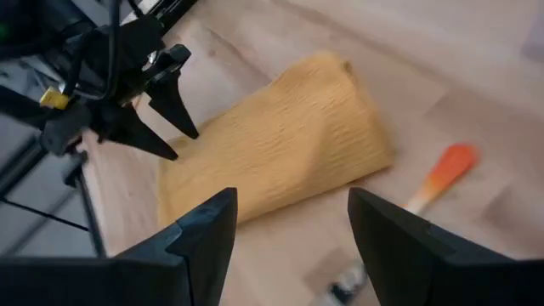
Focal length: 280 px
Would the yellow towel located at (297, 141) remain out ahead of the end effector after it moves 10 inches forward?
[1] Yes
[2] No
Answer:
[2]
